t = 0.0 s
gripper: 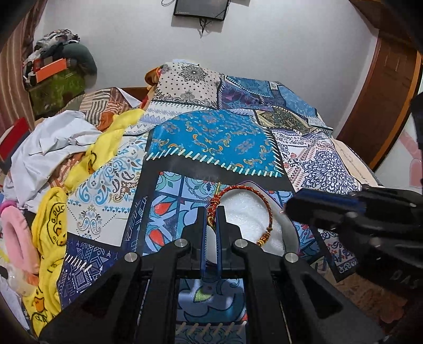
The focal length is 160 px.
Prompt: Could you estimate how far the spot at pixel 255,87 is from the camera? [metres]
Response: Around 0.714 metres

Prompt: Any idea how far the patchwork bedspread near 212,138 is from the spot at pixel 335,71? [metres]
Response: Around 1.981 metres

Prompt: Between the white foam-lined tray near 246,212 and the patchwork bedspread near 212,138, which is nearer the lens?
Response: The white foam-lined tray

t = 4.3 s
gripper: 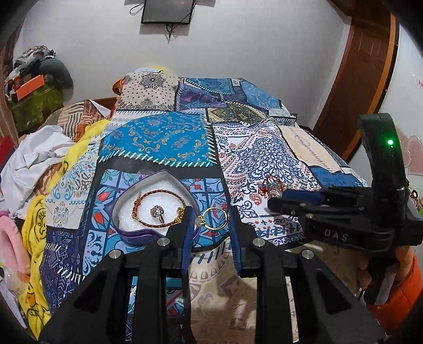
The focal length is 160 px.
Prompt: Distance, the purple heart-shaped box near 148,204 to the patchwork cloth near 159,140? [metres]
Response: Around 0.163 metres

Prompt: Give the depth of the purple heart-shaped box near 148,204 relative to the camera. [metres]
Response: Around 0.179 metres

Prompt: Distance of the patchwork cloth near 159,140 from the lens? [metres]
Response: Around 0.305 metres

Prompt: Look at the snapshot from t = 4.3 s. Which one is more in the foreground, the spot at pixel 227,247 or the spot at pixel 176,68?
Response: The spot at pixel 227,247

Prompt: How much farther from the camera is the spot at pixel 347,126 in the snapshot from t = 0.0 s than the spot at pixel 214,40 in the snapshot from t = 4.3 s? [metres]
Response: 0.457 metres

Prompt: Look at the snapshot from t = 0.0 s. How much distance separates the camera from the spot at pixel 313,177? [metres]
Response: Around 0.227 metres

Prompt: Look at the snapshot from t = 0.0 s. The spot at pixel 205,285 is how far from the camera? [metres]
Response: Around 0.119 metres

